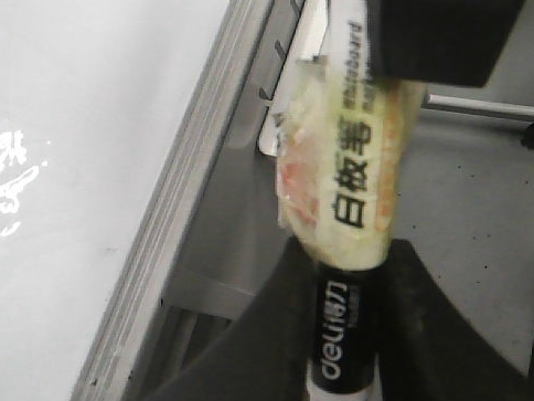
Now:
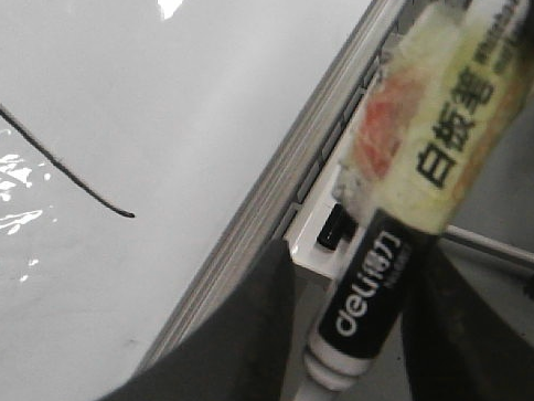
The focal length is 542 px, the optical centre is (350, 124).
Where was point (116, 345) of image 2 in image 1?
[94, 255]
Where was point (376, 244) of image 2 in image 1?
moved
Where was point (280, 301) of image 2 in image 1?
on the gripper
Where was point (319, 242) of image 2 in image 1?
hidden
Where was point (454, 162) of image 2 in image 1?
moved
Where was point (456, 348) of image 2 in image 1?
on the gripper
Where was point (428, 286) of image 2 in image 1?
on the gripper
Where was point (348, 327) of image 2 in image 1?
moved
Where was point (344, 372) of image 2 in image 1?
moved
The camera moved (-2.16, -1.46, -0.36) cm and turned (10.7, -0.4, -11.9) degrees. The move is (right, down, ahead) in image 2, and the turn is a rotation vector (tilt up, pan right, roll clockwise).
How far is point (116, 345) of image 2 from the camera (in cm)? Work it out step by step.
Same point in image 1: (94, 255)
Lens distortion: small
With the camera's turn undone = (94, 255) rotated by (-10.7, 0.4, 11.9) degrees = (51, 307)
Shift in x = 51 - 116 = -65 px
Pixels from centre = 51 - 350 = -299 px
Depth = (focal length × move right - pixels from centre × move ahead) / shift = (542 × (-2.16) - (-299) × (-0.36)) / (-65) = (-1170.72 - 107.64) / (-65) = -1278.36 / (-65) = 19.7 cm
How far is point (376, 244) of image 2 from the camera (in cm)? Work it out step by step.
Same point in image 1: it moved, so can't triangulate
Depth by eye ≈ 9.5 cm
